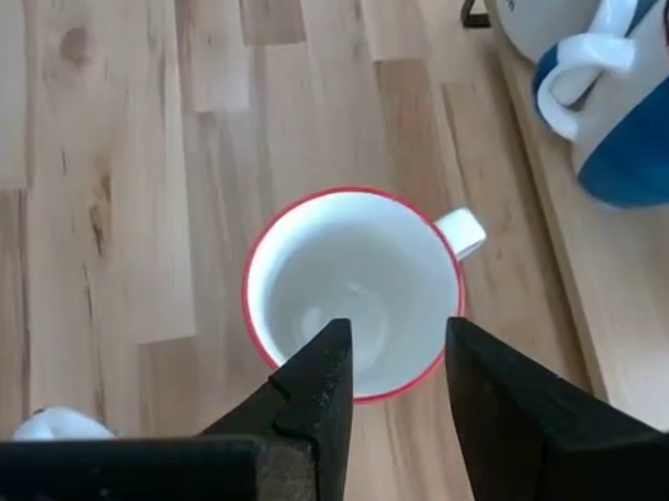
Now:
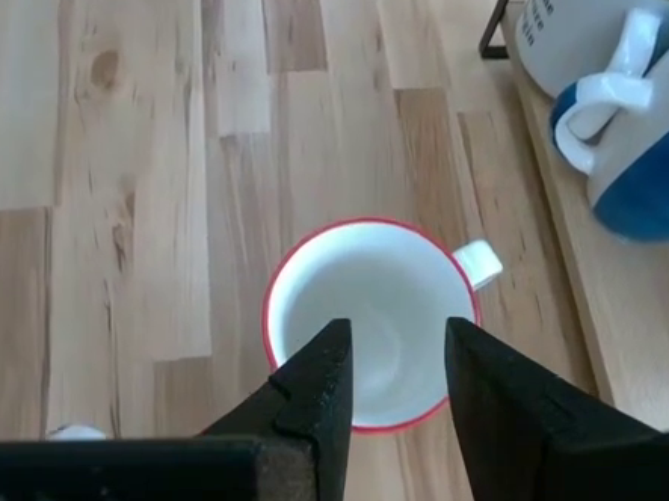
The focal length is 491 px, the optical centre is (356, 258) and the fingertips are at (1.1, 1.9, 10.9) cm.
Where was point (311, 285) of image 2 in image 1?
[293, 259]
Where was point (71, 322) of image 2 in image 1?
[50, 306]
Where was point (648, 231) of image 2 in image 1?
[631, 197]
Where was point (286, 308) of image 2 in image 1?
[267, 283]
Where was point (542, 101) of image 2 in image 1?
[525, 69]
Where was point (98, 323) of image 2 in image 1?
[79, 307]
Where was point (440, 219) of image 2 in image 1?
[422, 188]
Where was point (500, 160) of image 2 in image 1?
[483, 131]
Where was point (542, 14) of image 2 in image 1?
out of view
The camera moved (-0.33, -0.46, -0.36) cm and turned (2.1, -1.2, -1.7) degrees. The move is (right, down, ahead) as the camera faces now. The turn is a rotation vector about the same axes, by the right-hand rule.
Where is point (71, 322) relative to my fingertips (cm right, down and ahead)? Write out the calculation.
Same point in image 1: (50, 306)
Lens distortion: small
Without the rotation = (50, 306) rotated by (-2.1, 1.2, 1.7) degrees = (61, 315)
Disparity in x = 61 - 71 = -10 px
Pixels from centre = 61 - 356 = -295 px
Depth = (focal length · move right - pixels from centre · move ahead) / disparity = (491 · (-0.33) - (-295) · (-0.36)) / (-10) = (-162.03 - 106.2) / (-10) = -268.23 / (-10) = 26.8 cm
Right of the camera = (x - centre x) · depth / focal length = (71 - 356) · 26.8 / 491 = -15.6 cm
Down from the camera = (y - centre y) · depth / focal length = (322 - 258) · 26.8 / 491 = 3.5 cm
From the fingertips = (right, down, depth) - fingertips = (-15.6, 3.5, 26.8) - (1.1, 1.9, 10.9) = (-16.7, 1.6, 15.9) cm
Between the fingers? no
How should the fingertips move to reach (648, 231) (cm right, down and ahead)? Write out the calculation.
Same point in image 1: (631, 197)
Lens distortion: small
Without the rotation = (631, 197) rotated by (-2.1, 1.2, 1.7) degrees = (645, 223)
Disparity in y = 223 - 231 = -8 px, too small to triangulate
Depth by eye ≈ 25.3 cm
Right of the camera ≈ 15.2 cm
Down from the camera ≈ -1.4 cm
From the fingertips = (right, down, depth) - fingertips = (15.2, -1.4, 25.3) - (1.1, 1.9, 10.9) = (14.1, -3.3, 14.4) cm
Between the fingers? no
